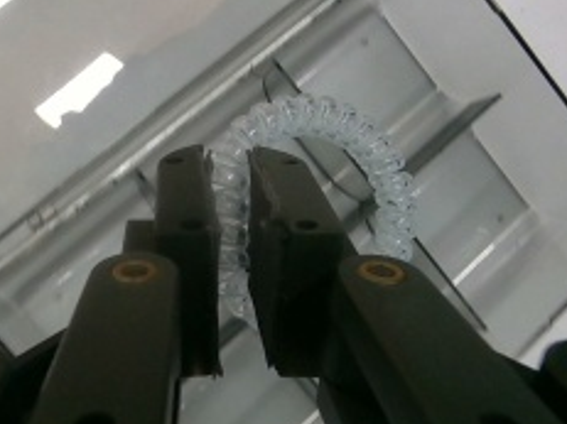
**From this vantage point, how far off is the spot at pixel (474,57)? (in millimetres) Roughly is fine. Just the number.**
222

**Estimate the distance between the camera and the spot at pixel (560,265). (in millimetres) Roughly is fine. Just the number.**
237

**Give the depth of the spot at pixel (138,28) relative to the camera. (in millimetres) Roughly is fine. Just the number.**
192

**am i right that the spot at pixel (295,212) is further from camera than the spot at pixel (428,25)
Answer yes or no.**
No

